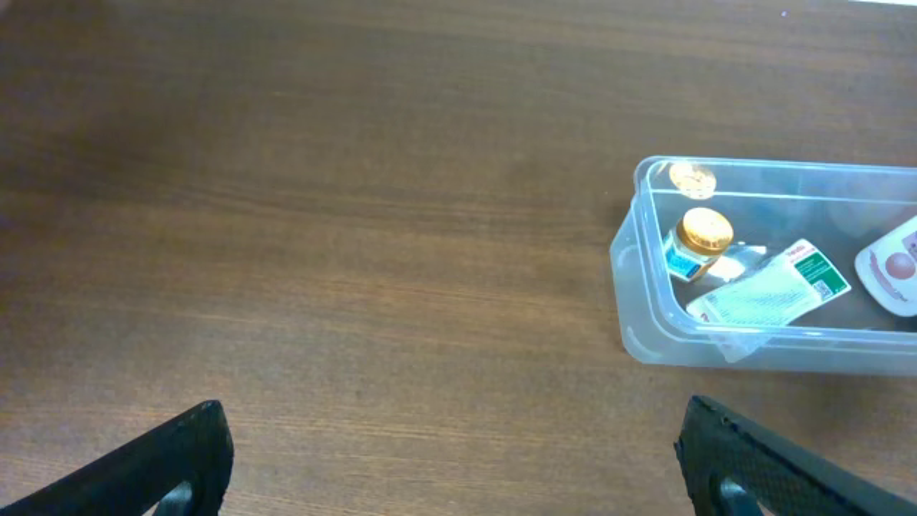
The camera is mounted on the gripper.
- how far from the small white bottle at (x=886, y=260) are the gripper tips right now
- 44.2 cm
- In a straight line, how far is the small gold-lidded jar at (x=698, y=238) from the fingertips?
- 32.1 cm
- What's the approach-axis offset to the container at (x=836, y=205) from the fingertips?
- 27.3 cm
